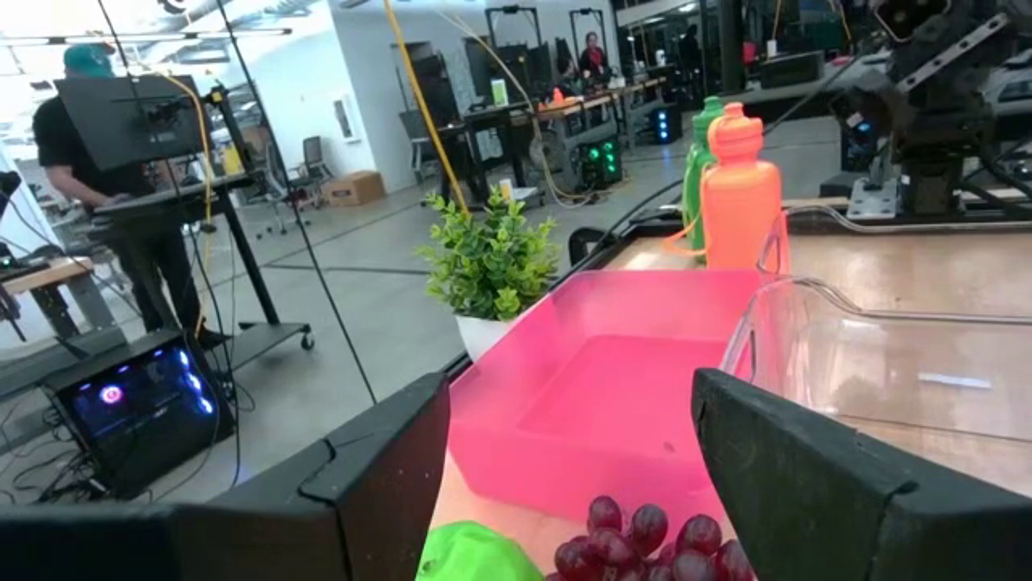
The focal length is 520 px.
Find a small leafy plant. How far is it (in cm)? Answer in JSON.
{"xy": [492, 257], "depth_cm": 44.4}
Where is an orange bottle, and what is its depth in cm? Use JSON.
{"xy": [739, 188], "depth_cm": 44.9}
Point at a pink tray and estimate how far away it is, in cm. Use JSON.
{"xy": [571, 402], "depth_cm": 43.5}
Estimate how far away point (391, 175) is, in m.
5.889
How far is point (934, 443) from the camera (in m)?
0.313
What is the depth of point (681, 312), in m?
0.481
